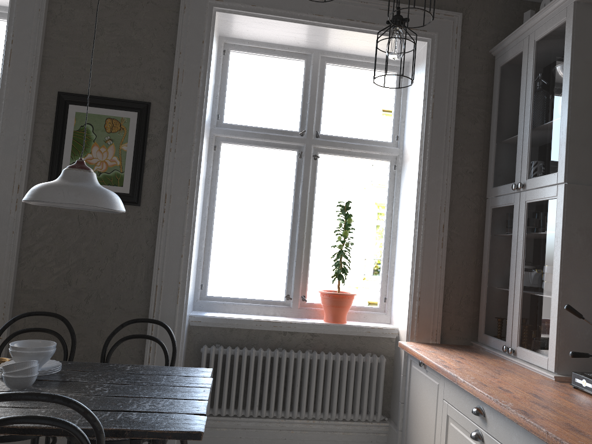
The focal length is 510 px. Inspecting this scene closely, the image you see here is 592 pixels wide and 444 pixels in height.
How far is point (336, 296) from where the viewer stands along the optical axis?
3305 mm

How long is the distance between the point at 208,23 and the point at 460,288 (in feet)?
7.41

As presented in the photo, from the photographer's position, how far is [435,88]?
3269 mm

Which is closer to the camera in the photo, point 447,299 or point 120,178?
point 120,178

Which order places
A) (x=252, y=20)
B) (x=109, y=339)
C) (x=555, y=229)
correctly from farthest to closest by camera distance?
(x=252, y=20)
(x=109, y=339)
(x=555, y=229)

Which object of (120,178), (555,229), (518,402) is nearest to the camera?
(518,402)

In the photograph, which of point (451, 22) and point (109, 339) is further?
point (451, 22)

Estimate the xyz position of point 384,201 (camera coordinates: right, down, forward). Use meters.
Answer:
(0.94, -0.29, 7.30)

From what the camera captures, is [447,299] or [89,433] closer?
[89,433]

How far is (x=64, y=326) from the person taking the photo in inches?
115

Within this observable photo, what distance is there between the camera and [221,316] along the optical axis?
321 cm

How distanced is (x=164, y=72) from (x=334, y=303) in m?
1.77

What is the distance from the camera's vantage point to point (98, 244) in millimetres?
2960

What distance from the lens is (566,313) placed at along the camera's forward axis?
2.42 meters

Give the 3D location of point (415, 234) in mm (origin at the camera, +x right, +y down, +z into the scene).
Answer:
(614, 78, 3230)

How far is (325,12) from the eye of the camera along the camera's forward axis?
319 centimetres

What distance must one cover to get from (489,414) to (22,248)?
2587 millimetres

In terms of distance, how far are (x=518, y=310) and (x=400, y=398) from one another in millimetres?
897

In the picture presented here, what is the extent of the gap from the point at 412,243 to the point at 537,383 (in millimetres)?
1176

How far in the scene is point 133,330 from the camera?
2.96 metres

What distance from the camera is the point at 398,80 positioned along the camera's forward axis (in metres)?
3.68

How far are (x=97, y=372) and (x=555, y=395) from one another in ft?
6.52

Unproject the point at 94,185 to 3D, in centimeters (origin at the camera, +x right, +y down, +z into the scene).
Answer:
(-88, -14, 202)
